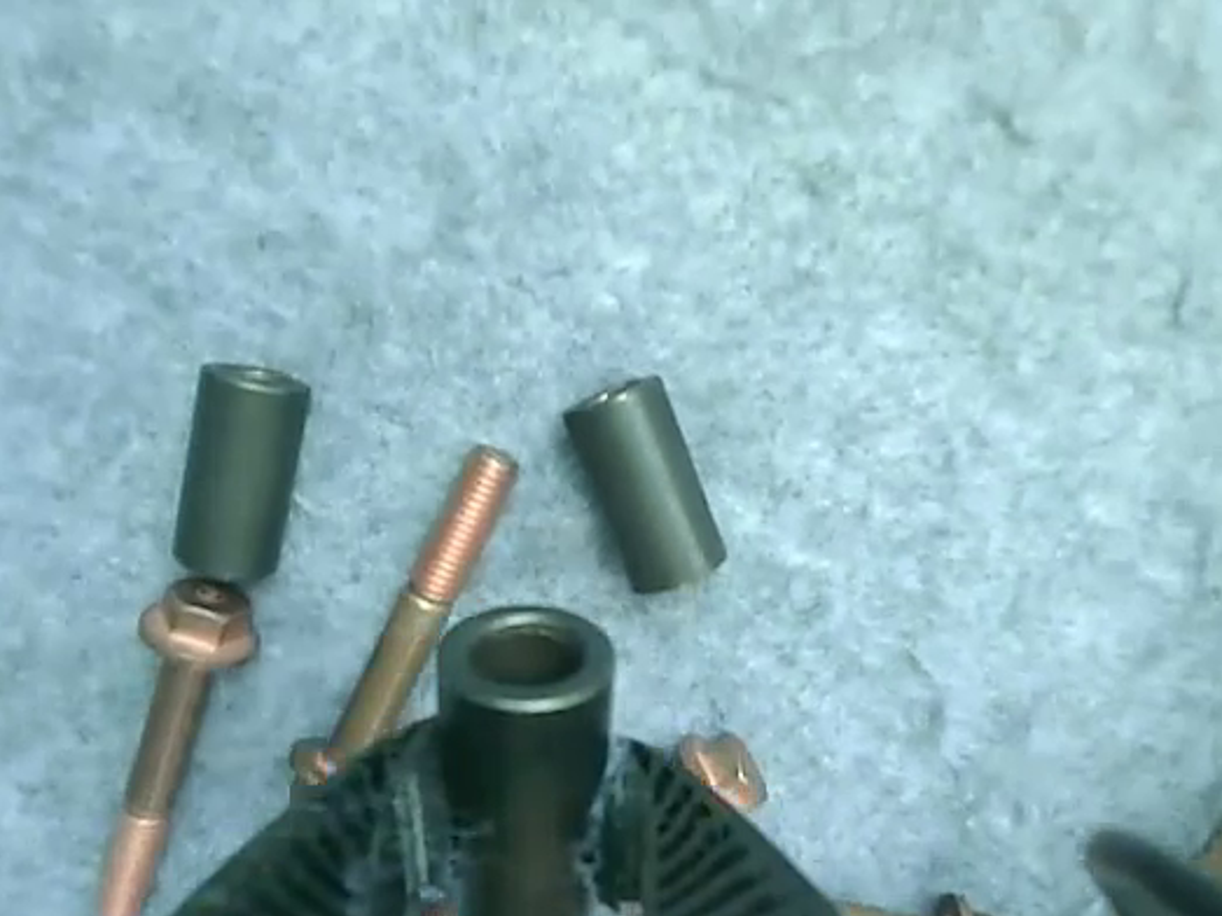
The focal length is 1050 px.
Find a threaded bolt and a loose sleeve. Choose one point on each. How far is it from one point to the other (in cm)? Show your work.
Threaded bolt: pixel (424, 594), depth ≈ 18.5 cm
Loose sleeve: pixel (643, 487), depth ≈ 17.2 cm
Offset in the image plane ≈ 4.2 cm
Depth offset = 18.5 − 17.2 = 1.3 cm
Distance = √(offset in the image plane² + depth offset²) = √(4.2² + 1.3²) = 4.4 cm
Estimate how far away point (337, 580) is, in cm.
19.3
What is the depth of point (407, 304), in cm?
17.9
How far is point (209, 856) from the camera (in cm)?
21.0
